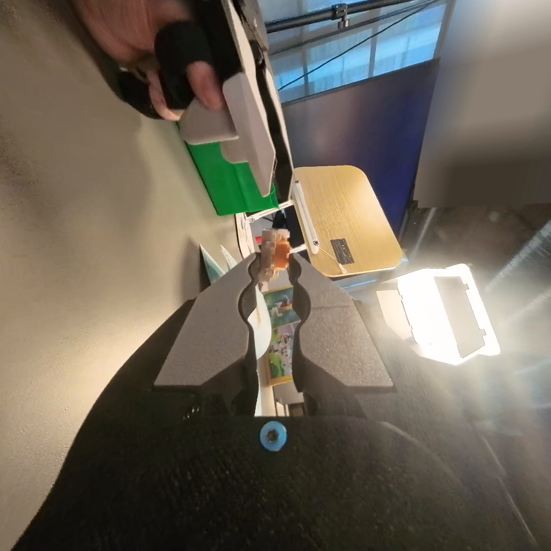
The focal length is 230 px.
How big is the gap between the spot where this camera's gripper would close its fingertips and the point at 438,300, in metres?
0.513

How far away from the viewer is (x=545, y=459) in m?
2.697

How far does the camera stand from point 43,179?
0.341 ft

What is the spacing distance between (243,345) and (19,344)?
7.9 cm

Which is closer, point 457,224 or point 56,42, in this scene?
point 56,42

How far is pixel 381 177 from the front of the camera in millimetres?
1612

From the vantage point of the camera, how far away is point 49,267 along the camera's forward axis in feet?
0.318

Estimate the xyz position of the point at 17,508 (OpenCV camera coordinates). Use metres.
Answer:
(-0.078, 0.070, 0.070)

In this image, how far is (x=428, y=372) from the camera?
67 mm

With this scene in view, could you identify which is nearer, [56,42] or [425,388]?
[425,388]

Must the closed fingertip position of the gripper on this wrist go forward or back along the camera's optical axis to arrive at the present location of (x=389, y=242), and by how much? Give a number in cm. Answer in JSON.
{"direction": "forward", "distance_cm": 42.8}

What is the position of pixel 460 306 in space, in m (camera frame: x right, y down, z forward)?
(0.405, 0.069, 0.506)

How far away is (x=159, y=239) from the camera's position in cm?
18.8

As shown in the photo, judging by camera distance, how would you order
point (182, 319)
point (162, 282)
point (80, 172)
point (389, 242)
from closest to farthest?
point (182, 319)
point (80, 172)
point (162, 282)
point (389, 242)

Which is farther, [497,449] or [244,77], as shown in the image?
[497,449]

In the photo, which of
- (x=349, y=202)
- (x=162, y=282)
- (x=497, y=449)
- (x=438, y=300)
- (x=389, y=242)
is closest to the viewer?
(x=162, y=282)

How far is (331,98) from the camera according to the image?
1.212 m

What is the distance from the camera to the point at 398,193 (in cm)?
173.2

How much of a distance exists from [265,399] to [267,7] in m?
2.852

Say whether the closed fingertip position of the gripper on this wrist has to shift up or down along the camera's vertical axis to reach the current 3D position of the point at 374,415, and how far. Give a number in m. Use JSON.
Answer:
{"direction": "down", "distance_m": 0.048}

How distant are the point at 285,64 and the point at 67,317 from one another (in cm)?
296.4

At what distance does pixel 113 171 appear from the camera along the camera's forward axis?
0.153m

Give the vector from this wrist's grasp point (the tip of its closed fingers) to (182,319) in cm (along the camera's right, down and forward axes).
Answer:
(-3.4, 3.0, -6.7)

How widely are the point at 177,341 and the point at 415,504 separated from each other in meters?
0.070

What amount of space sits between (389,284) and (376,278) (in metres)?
4.050

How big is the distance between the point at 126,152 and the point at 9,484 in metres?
0.189

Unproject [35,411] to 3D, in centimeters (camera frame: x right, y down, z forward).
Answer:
(-8.3, 4.7, 8.0)
